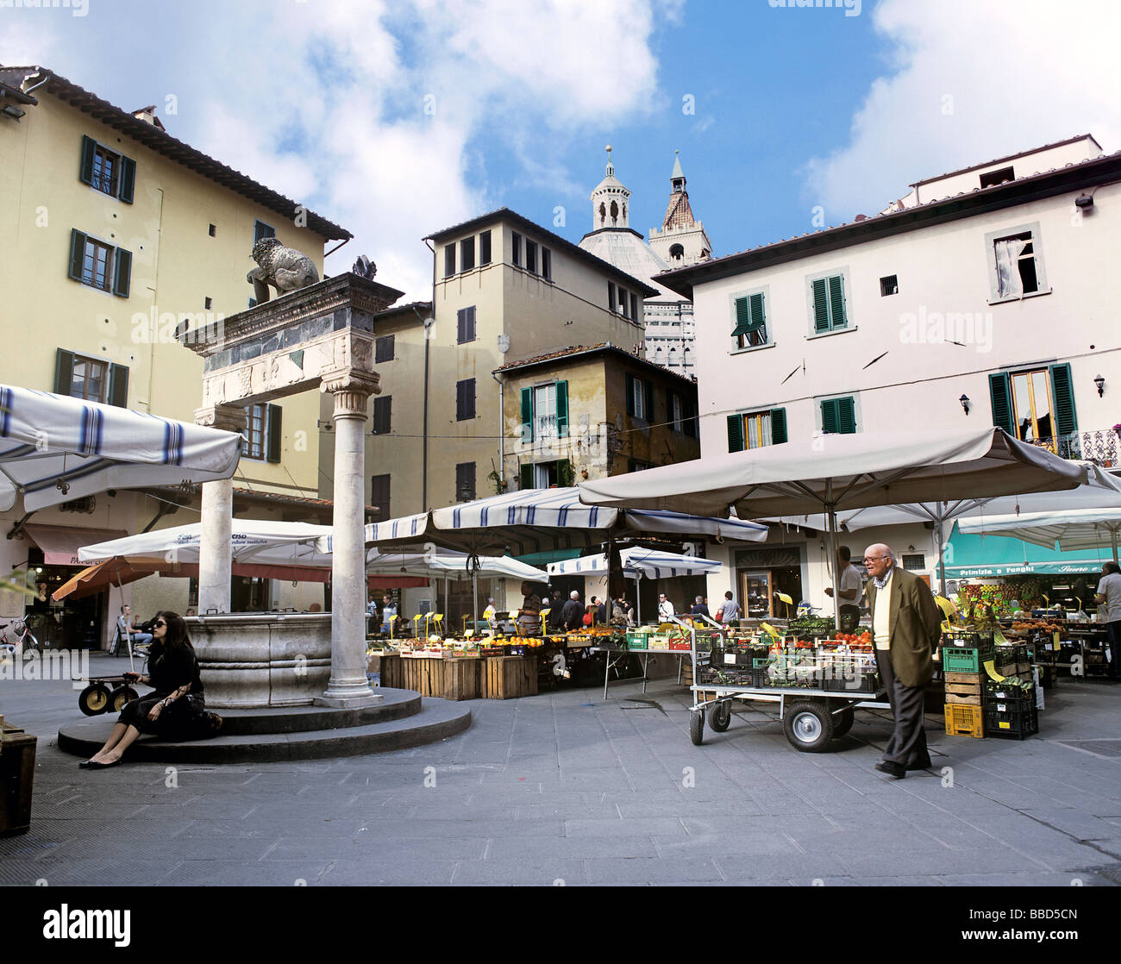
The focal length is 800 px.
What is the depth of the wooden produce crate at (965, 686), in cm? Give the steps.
Opposite edges: (944, 688), (981, 688)
Physical size ≈ 33.1 cm
Size in the image = 981 - 944 = 37 px
Depth = focal length · physical size / size in the image = 800 · 33.1 / 37 = 715.7 cm
